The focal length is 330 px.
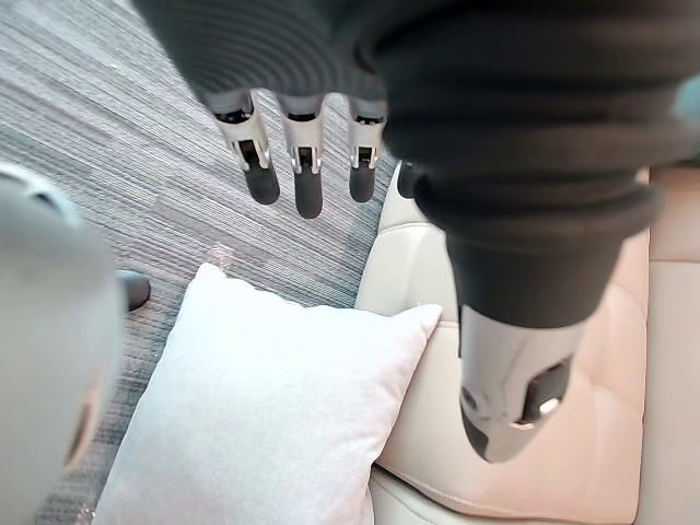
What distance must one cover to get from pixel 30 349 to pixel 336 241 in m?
0.635

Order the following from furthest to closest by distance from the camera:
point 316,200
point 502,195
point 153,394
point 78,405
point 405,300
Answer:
point 405,300
point 153,394
point 316,200
point 78,405
point 502,195

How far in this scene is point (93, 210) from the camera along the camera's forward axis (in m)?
0.505

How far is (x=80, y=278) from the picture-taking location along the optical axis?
0.466 feet

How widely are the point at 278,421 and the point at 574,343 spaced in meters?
0.369

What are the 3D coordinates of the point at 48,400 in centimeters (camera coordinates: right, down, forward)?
(-11.5, 4.9, 12.3)

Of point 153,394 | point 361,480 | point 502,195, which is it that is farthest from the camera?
point 153,394

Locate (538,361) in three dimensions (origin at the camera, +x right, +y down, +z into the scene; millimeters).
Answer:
(42, 21, 76)

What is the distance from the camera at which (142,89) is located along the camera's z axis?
56.4cm

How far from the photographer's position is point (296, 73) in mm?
73

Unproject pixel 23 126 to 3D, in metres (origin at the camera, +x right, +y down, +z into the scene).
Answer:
(-0.479, -0.208, 0.471)

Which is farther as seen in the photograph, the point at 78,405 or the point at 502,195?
the point at 78,405

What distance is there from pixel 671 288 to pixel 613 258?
0.947 meters

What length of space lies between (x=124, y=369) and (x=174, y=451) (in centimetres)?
16.4

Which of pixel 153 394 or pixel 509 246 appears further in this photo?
pixel 153 394

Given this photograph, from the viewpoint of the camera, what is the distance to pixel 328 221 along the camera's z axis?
0.735 m

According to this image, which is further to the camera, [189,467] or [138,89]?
[138,89]

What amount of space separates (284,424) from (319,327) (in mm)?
124

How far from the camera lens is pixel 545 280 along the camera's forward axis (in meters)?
0.063

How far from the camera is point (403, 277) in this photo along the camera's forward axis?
0.614 meters

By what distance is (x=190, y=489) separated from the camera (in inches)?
14.88

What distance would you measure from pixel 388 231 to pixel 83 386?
2.128 ft

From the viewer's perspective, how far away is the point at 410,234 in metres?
0.657
